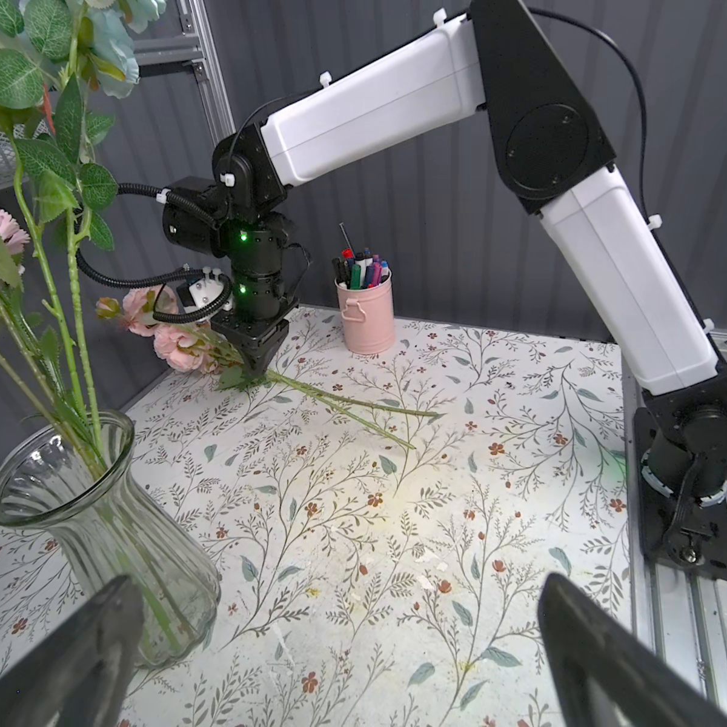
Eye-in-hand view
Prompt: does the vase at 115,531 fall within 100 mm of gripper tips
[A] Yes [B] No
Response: [B]

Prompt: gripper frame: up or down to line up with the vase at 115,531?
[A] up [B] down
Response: [B]

